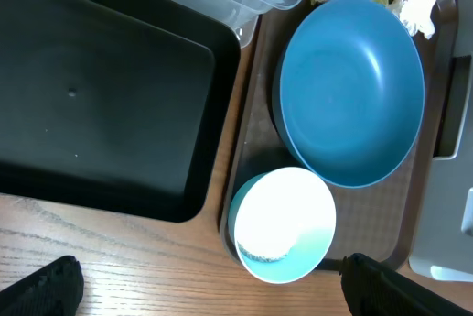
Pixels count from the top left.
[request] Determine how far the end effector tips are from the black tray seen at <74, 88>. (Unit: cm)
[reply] about 23.2 centimeters
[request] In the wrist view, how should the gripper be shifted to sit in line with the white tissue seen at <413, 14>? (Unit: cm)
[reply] right 24.9 centimeters, up 8.0 centimeters
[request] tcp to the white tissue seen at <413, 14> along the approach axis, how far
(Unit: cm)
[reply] about 33.3 centimeters
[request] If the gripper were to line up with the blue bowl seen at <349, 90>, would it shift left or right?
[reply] right
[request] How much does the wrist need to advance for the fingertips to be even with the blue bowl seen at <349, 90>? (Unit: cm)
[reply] about 29.8 centimeters
